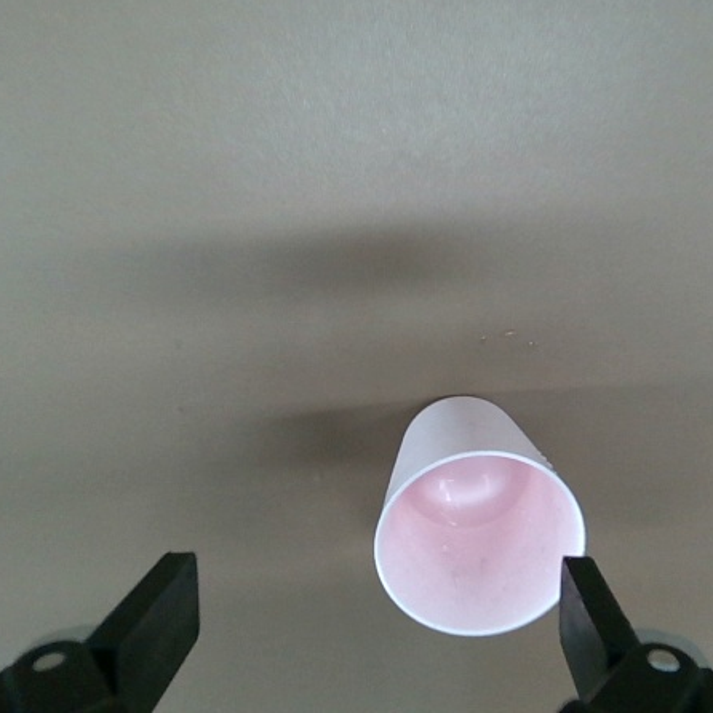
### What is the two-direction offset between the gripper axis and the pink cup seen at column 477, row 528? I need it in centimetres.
3.6 right; 3.6 down

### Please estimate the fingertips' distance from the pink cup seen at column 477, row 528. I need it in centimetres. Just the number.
12.7

